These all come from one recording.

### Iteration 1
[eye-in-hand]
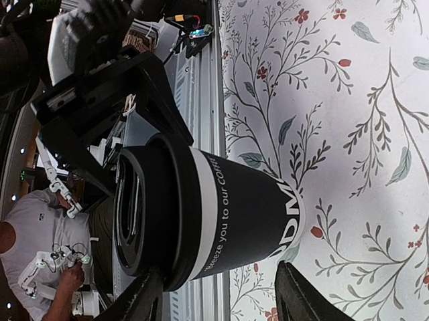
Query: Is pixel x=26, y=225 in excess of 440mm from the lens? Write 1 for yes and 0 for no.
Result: 1
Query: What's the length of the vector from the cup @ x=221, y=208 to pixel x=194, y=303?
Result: ~220mm.

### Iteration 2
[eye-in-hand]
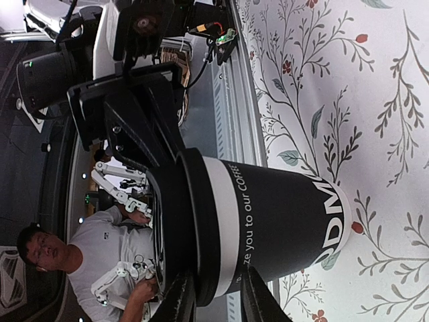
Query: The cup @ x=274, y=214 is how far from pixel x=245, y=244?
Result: ~21mm.
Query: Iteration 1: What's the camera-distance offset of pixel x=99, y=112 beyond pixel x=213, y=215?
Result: ~85mm.

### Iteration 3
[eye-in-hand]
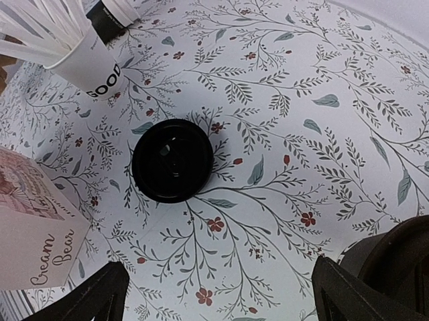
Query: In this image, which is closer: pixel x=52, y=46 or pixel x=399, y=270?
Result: Pixel x=399, y=270.
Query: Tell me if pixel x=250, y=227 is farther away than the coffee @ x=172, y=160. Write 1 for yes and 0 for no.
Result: 0
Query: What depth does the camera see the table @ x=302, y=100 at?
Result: ~241mm.

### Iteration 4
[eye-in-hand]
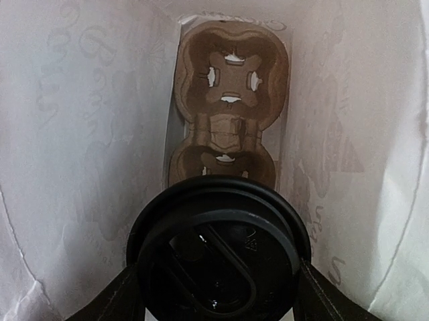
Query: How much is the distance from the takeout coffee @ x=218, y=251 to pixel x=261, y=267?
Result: ~19mm.
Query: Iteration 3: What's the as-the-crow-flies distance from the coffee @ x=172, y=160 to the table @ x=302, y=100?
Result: ~160mm.
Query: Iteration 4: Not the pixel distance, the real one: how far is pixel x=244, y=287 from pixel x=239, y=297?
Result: ~6mm.
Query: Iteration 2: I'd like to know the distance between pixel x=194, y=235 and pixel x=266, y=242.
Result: ~33mm.
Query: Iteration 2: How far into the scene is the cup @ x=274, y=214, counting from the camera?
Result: ~103mm.
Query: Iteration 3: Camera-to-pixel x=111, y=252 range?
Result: ~236mm.
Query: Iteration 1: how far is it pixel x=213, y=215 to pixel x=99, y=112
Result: ~148mm.
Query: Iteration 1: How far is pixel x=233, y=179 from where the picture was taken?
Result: ~115mm.
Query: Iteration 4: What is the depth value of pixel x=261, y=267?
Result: ~82mm.
